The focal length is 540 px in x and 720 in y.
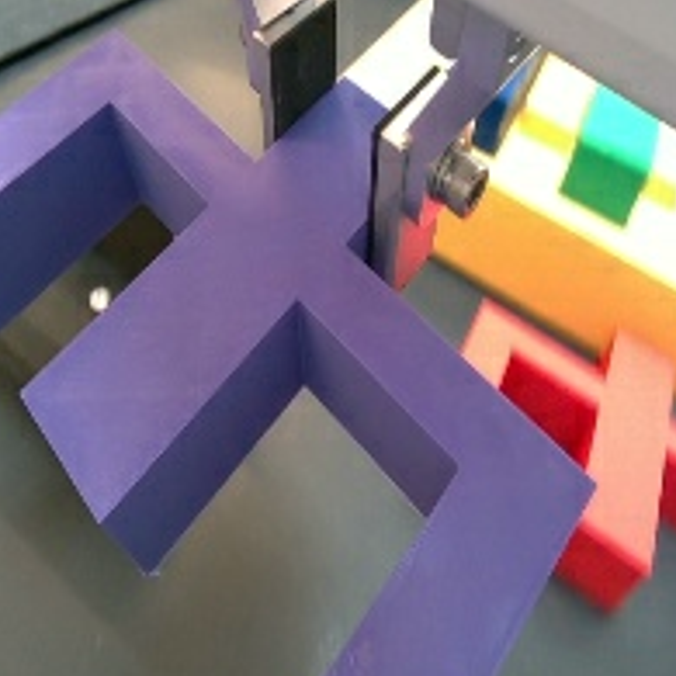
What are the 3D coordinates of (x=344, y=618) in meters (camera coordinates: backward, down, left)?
(-0.213, 0.083, -0.003)

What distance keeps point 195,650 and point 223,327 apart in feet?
0.398

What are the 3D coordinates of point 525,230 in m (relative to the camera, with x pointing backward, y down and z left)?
(-0.300, -0.044, -0.103)

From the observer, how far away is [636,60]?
0.064 meters

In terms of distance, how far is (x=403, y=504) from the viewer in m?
0.245

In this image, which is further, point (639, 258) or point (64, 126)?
point (639, 258)

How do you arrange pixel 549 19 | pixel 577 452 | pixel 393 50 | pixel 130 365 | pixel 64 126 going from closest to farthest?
1. pixel 549 19
2. pixel 130 365
3. pixel 64 126
4. pixel 577 452
5. pixel 393 50

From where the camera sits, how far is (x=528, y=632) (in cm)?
22.3

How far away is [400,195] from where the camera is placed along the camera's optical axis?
0.126 meters

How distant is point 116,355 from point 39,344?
14.3 cm

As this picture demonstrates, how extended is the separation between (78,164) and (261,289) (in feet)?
0.240

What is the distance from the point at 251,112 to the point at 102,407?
31.6 centimetres

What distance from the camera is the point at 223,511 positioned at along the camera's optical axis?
228 millimetres

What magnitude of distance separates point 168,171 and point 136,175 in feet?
0.097

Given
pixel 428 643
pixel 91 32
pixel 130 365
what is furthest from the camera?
pixel 91 32

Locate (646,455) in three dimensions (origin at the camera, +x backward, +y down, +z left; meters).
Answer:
(-0.242, 0.039, -0.135)

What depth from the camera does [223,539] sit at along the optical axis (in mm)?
222

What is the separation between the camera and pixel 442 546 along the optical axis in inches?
3.90

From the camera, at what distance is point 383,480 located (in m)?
0.250

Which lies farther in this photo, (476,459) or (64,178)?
(64,178)

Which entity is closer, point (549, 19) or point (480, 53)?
point (549, 19)

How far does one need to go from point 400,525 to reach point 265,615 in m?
0.066

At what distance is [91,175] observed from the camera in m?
0.160
